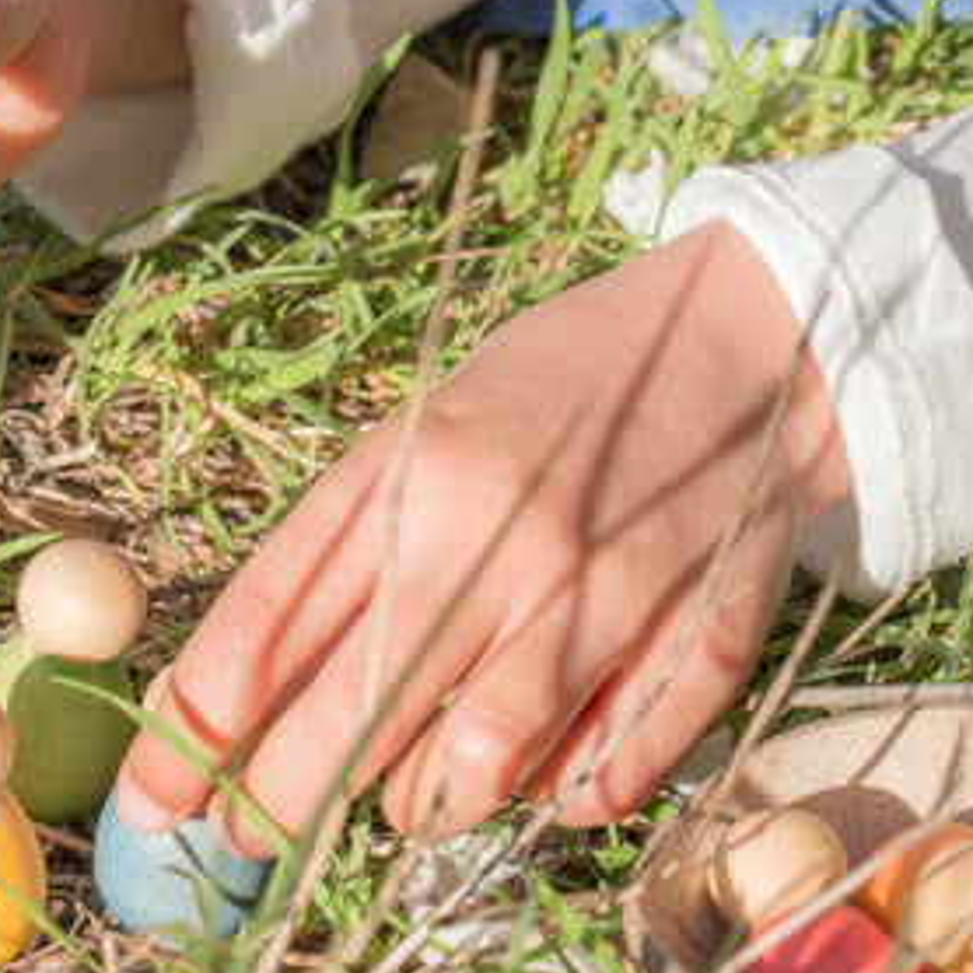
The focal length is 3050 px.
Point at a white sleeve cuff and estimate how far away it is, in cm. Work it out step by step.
Location: (887, 358)
Edge pixels: (806, 162), (967, 551)
Size in the image = sqrt((967 - 806)^2 + (551 - 162)^2) = 421 px
Physical size: about 8.5 cm
Depth = focal length * physical size / size in the image = 3050 * 8.5 / 421 = 61.6 cm
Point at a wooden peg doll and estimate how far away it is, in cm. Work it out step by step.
Location: (54, 673)
Edge pixels: (54, 820), (82, 540)
Size in the image = sqrt((82 - 54)^2 + (820 - 540)^2) = 281 px
Physical size: about 5.3 cm
Depth = focal length * physical size / size in the image = 3050 * 5.3 / 281 = 57.5 cm
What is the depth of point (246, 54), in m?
0.733
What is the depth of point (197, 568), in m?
0.663
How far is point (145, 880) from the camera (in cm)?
56.1
